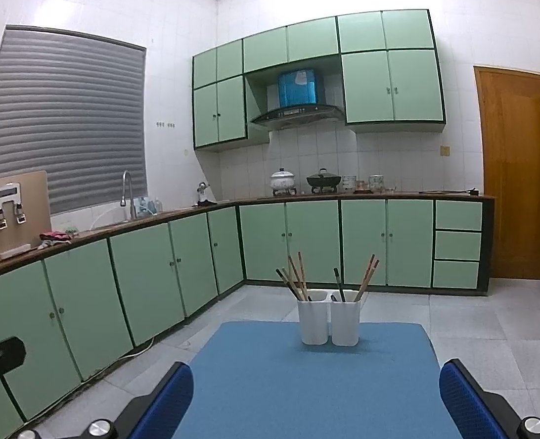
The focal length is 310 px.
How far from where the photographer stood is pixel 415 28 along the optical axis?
1939 mm

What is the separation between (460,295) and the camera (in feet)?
6.512

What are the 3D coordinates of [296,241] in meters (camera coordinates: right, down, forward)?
(0.224, 0.188, 2.570)

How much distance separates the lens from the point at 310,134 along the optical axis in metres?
2.945

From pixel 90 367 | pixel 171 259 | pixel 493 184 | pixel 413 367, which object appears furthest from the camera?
pixel 493 184

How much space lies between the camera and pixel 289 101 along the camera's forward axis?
8.819 ft

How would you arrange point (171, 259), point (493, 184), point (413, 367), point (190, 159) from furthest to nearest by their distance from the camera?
point (190, 159), point (493, 184), point (171, 259), point (413, 367)

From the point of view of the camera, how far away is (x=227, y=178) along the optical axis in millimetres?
3437

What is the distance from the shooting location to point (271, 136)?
3139 millimetres

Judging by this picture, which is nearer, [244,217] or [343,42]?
[343,42]

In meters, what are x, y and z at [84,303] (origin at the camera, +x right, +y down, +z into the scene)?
(-1.024, 0.391, 1.379)

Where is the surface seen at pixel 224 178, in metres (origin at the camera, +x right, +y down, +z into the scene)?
(-0.522, -0.472, 3.458)

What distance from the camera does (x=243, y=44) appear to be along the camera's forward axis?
8.704 feet

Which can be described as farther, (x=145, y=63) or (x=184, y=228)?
(x=145, y=63)

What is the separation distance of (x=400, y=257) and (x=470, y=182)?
102.9 centimetres

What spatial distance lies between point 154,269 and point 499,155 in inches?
116.20

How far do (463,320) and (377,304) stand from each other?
651 millimetres

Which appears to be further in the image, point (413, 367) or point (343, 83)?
point (343, 83)

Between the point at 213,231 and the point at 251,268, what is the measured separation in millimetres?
589

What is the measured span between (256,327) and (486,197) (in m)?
1.980

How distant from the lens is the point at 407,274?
2.168 m

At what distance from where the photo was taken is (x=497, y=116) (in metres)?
2.096

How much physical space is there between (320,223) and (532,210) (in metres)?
2.031
